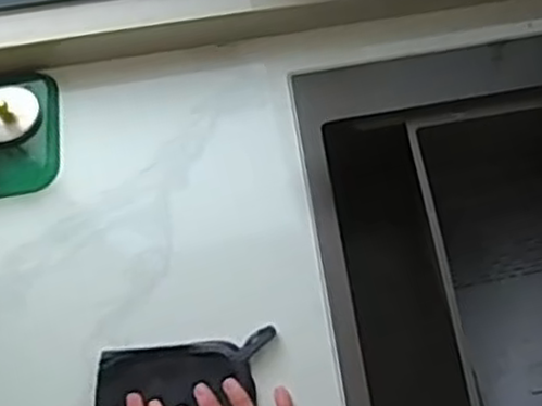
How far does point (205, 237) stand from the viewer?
33.50 inches

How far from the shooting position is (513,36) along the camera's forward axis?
0.877 metres

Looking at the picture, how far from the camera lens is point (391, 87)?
35.66 inches

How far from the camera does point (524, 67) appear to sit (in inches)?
34.69

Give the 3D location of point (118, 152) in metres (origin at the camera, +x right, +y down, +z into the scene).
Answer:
(-0.169, -0.059, 0.899)

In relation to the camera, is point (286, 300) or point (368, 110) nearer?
point (286, 300)

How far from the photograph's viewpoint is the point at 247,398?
0.774m

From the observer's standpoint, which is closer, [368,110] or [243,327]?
[243,327]

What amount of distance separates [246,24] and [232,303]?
13.32 inches

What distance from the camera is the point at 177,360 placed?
804 millimetres

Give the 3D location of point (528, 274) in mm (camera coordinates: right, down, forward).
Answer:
(315, 89, 917)

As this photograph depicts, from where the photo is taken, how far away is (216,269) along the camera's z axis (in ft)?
2.755

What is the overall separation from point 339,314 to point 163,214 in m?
0.221

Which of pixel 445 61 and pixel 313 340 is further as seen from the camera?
pixel 445 61

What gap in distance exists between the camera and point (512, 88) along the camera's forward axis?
889mm

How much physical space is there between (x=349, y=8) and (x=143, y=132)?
0.285m

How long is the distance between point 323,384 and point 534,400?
228 millimetres

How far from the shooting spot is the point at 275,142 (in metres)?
0.871

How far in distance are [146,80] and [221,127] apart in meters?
0.117

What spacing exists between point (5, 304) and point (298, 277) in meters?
0.297

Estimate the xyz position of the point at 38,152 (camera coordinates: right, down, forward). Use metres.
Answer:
(-0.254, -0.059, 0.897)
